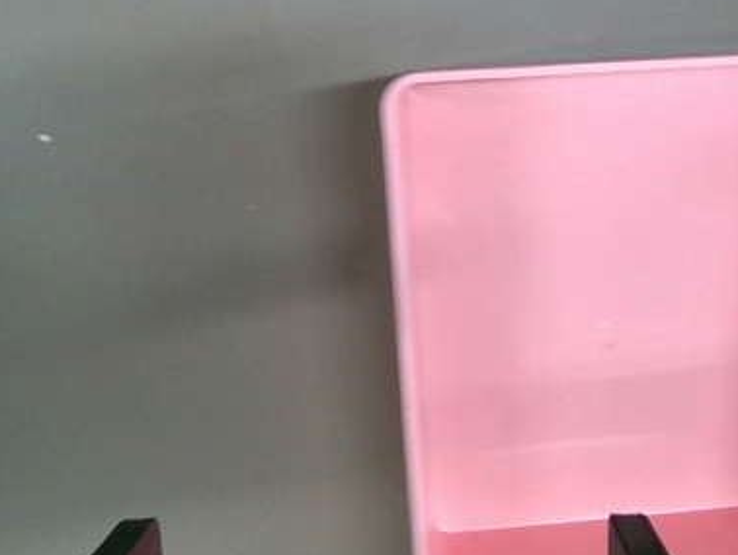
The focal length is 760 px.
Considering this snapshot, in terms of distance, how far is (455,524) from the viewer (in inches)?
19.85

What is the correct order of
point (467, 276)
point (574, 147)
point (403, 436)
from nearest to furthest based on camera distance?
1. point (574, 147)
2. point (467, 276)
3. point (403, 436)

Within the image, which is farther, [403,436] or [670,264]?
[403,436]

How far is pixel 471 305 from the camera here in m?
0.447

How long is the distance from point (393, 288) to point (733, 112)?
215 mm

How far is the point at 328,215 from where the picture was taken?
42.7 centimetres

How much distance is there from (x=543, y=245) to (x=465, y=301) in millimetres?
57

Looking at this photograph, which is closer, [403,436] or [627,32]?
[627,32]

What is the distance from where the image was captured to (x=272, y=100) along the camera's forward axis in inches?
15.93

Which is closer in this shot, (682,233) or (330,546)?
(682,233)

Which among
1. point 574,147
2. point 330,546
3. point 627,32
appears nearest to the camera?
point 627,32

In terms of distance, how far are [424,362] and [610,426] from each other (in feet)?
0.421

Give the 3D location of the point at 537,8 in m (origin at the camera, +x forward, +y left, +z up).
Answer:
(0.382, -0.088, 0.140)

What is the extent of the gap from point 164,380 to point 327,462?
0.112 metres

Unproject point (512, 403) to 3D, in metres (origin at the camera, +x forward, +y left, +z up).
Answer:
(0.470, -0.090, -0.079)

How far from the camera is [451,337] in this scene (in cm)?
45.4

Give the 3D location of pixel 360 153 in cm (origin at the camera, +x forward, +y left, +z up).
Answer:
(41.3, 0.4, 6.8)

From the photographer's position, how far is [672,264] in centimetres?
43.3

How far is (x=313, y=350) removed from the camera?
457 millimetres

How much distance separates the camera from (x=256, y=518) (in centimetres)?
50.3

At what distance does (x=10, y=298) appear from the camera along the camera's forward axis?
17.73 inches

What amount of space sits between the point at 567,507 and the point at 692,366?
0.126 meters

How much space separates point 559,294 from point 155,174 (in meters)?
0.239
